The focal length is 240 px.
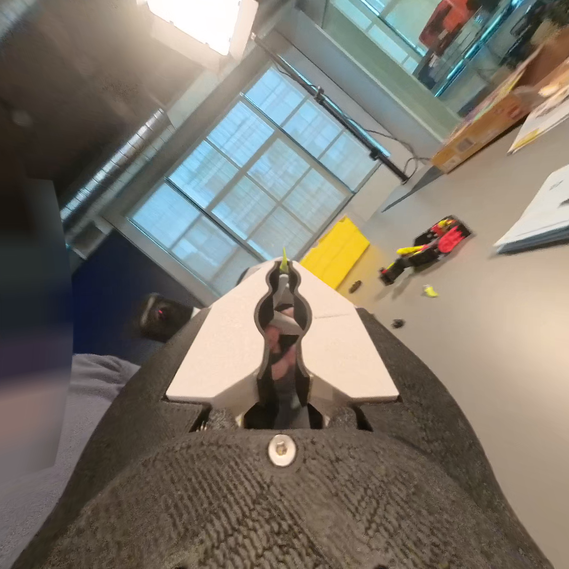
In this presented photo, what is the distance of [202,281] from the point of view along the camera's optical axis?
318.1 centimetres

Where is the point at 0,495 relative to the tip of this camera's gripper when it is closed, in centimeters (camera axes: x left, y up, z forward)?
(19.9, -16.2, 1.4)

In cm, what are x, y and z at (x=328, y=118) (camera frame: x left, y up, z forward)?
(-61.0, 230.0, 331.2)

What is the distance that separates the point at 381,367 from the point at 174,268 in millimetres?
3367

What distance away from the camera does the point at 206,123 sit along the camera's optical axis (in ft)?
10.363

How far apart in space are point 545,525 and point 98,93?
3.345 m

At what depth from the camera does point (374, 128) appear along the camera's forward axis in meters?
3.264

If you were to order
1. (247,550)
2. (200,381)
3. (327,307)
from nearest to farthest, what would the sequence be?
1. (247,550)
2. (200,381)
3. (327,307)

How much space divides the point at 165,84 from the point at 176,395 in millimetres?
3174

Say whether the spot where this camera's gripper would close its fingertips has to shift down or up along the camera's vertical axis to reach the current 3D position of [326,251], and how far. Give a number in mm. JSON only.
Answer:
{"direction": "up", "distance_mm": 69}

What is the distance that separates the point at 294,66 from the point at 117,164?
265.6 centimetres

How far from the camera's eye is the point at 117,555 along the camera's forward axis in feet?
0.124

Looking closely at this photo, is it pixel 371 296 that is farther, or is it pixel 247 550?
pixel 371 296

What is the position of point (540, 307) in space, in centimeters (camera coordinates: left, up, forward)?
(-15.6, -1.4, 14.5)

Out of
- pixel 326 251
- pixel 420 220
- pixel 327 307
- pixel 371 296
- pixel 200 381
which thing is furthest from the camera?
pixel 326 251

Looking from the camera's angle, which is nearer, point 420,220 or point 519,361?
point 519,361

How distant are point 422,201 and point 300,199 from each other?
2.931m

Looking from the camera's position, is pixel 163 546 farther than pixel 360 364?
No

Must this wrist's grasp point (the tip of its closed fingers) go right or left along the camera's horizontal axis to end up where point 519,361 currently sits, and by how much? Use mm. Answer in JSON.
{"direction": "right", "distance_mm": 132}

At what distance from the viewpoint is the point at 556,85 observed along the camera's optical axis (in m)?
0.326

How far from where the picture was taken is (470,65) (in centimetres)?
274.8

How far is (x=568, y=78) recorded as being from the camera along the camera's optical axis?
1.031ft

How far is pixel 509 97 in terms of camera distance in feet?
1.170

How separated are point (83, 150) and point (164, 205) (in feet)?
3.002

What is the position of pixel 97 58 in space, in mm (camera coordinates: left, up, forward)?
(1574, 1906, 2014)

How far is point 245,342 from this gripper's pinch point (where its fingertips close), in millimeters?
80

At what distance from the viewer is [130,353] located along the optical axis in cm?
156.2
